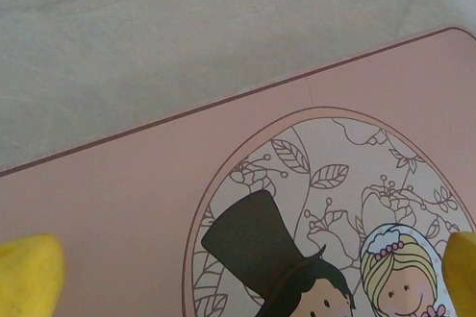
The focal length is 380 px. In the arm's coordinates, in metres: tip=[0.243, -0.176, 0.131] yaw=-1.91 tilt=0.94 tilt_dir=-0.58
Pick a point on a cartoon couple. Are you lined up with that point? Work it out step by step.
Cartoon couple: pixel (310, 303)
Going straight down, the gripper lands at: (225, 262)
Error right in the image ≈ 0.027 m
Error up in the image ≈ -0.012 m
Image right, in the arm's axes = (cos(yaw), sin(yaw)) = (cos(-1.91), sin(-1.91)) = (-0.333, -0.943)
Image up, in the arm's axes = (-sin(yaw), cos(yaw)) = (0.943, -0.333)
Move = error right × image right + error up × image up = 0.027 × (-0.333, -0.943) + (-0.012) × (0.943, -0.333) = (-0.020, -0.021) m
Target = tip + move = (0.243, -0.176) + (-0.020, -0.021) = (0.223, -0.197) m
Length of the move = √((-0.020)² + (-0.021)²) = 0.029 m
Lined up (within 0.02 m)? 0.029 ≥ 0.02, so no
